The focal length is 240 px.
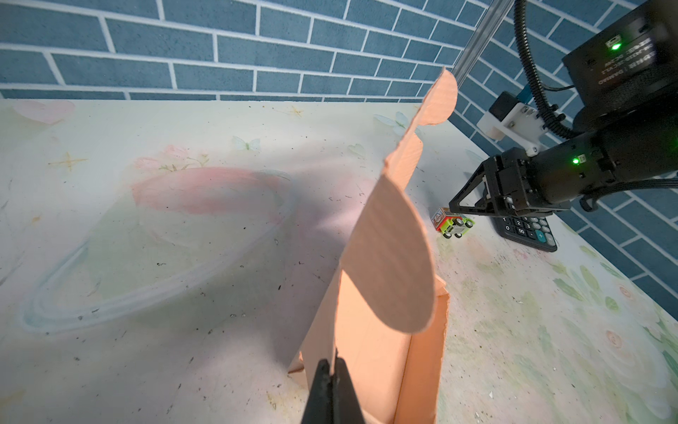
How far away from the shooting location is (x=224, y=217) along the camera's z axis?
28.0 cm

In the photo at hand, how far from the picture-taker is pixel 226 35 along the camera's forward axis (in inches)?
14.12

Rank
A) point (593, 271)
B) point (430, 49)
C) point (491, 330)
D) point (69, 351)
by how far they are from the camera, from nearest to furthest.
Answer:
point (69, 351), point (491, 330), point (593, 271), point (430, 49)

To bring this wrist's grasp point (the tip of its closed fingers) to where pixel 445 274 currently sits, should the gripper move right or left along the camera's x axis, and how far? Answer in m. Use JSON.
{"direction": "right", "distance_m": 0.162}

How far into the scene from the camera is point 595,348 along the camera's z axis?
1.101ft

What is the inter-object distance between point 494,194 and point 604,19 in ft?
1.724

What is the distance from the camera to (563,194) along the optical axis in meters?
0.251

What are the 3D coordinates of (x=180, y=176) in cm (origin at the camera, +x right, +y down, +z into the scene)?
(-18.5, -6.3, 29.5)

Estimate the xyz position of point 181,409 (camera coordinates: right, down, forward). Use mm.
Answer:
(-109, 122, 175)

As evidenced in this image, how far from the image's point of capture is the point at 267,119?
419 millimetres

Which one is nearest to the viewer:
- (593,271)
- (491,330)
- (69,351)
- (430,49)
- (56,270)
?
(69,351)

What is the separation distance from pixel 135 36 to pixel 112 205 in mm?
224

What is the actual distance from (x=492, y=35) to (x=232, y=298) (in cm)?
84.3

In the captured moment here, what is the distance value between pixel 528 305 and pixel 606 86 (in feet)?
0.871

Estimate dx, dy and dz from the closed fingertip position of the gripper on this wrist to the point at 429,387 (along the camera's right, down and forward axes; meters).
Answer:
(0.088, 0.076, 0.113)

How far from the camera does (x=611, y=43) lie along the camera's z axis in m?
0.187

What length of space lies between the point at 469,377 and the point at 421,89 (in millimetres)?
679

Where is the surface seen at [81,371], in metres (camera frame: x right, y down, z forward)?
(-0.179, 0.094, 0.171)

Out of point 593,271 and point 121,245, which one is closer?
point 121,245

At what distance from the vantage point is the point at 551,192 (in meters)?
0.258

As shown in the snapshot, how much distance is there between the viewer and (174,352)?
0.193 metres

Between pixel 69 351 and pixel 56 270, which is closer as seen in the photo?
pixel 69 351

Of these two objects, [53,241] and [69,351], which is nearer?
[69,351]

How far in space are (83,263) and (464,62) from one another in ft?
2.904

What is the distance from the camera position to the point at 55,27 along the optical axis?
275 mm

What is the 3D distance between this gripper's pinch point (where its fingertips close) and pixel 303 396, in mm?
134

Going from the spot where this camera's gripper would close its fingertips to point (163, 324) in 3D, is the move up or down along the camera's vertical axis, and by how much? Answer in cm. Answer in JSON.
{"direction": "down", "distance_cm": 2.2}
